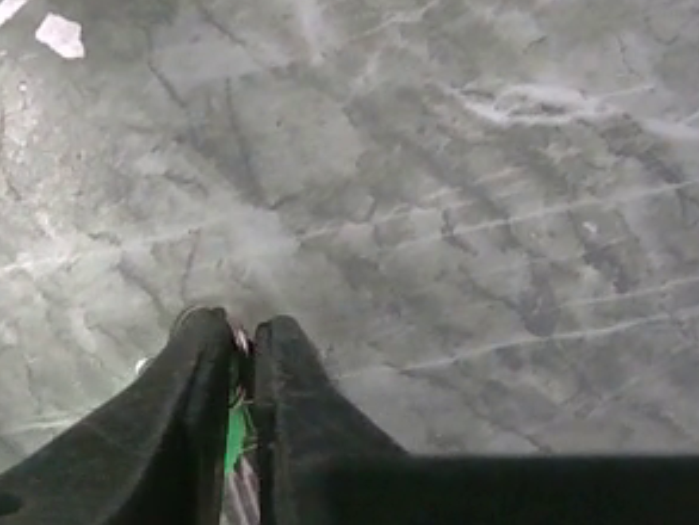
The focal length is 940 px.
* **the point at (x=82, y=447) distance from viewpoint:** 0.092 m
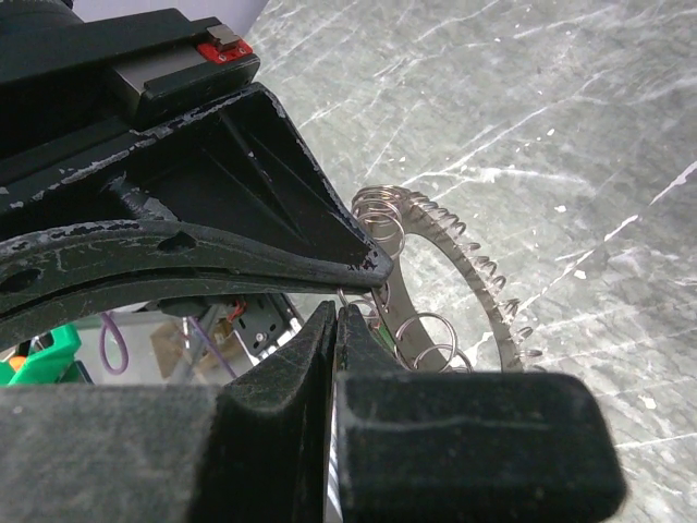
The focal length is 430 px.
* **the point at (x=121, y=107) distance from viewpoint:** 0.105 m
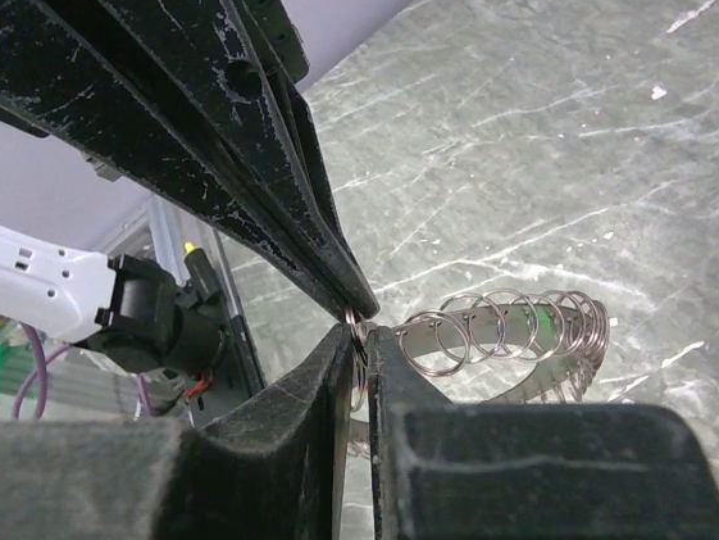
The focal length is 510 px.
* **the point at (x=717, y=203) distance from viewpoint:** 0.353 m
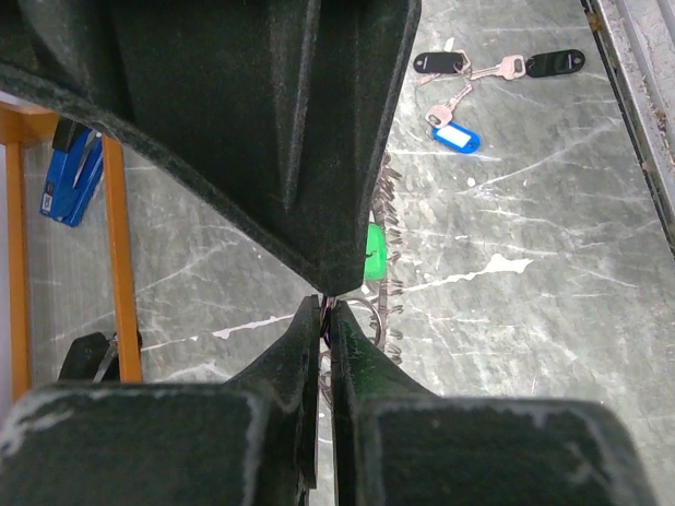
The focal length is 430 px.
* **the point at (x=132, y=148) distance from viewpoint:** 0.071 m
